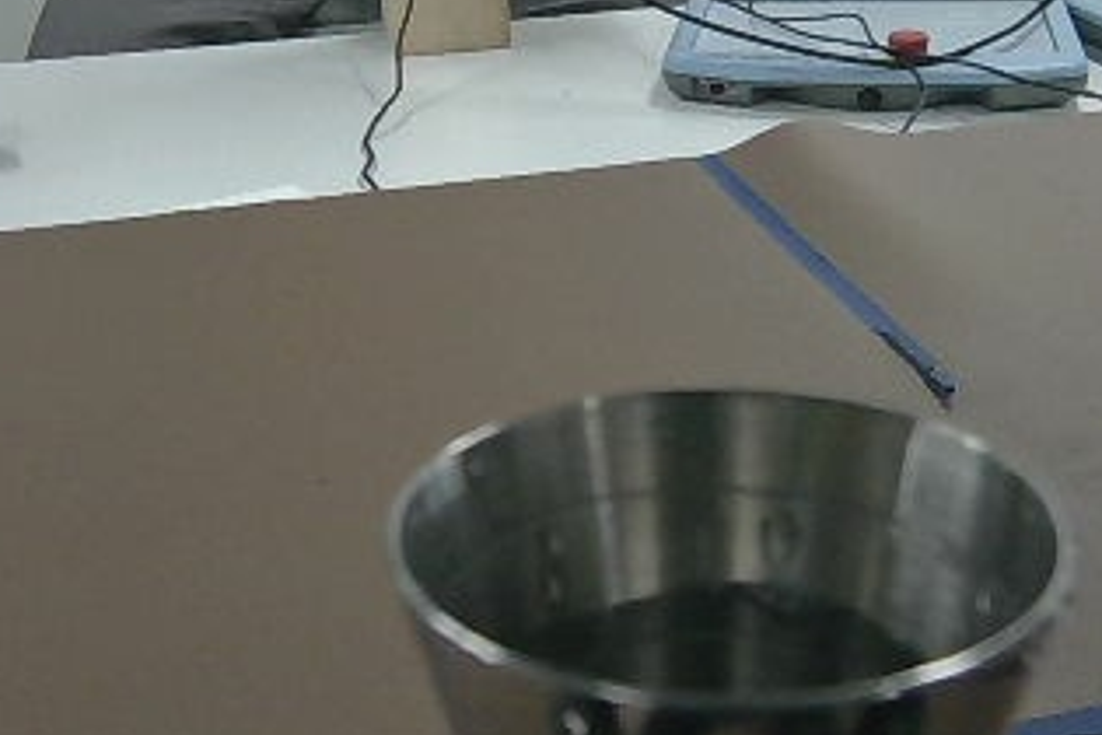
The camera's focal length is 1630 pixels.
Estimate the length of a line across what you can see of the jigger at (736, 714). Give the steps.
True size: about 3.9 cm
Edge pixels: (449, 714), (1009, 714)
Size in the image = 1009 - 449 = 560 px
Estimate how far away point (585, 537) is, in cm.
13.7
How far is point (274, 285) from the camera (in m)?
0.614
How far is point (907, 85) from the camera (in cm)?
111.2
